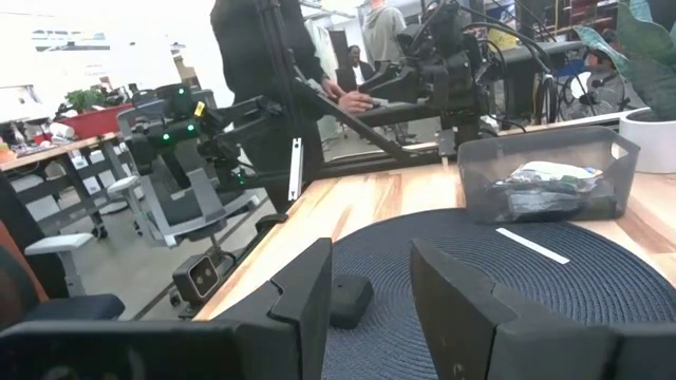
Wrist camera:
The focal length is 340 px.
Determine the distance from the surface at (424, 56) to the surface at (582, 185). Measure in m. Answer in JSON.
=> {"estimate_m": 0.316}
Determine the distance from the surface at (480, 226) to the surface at (10, 283). Measure in m. Answer in JSON.
=> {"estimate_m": 1.697}
Determine the distance from the surface at (391, 140) to the surface at (352, 287). Measure in m. Answer in JSON.
=> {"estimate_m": 0.489}
Please tell me the depth of the surface at (12, 158) as seen from the camera. Measure in m. Answer in JSON.
=> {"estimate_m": 2.403}
Give the depth of the surface at (424, 56) relative to the camera. Measure in m. Answer in JSON.
=> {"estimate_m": 0.575}
How far does the camera sit from the surface at (582, 185)? Measure in m. Answer in JSON.
=> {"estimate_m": 0.403}
